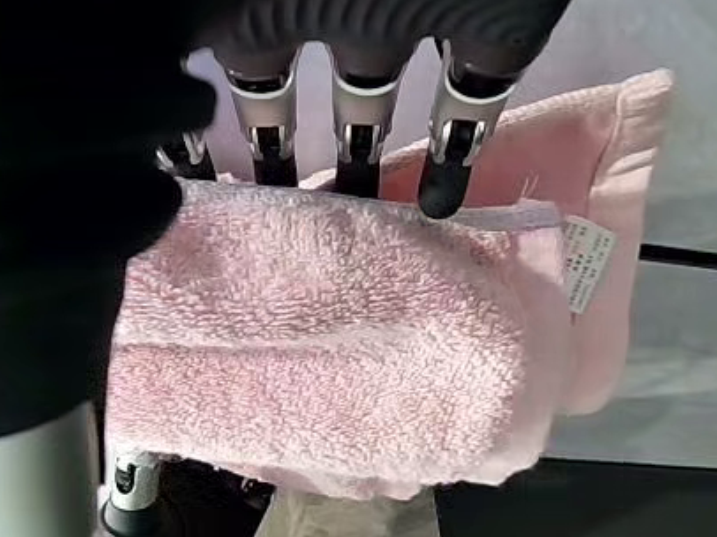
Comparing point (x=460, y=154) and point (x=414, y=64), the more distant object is point (x=414, y=64).
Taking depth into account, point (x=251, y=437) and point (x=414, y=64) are 14.7 cm apart.
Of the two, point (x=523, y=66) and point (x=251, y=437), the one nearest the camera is point (x=523, y=66).
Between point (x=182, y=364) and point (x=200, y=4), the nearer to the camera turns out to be point (x=200, y=4).
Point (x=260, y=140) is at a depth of 16.3 cm.
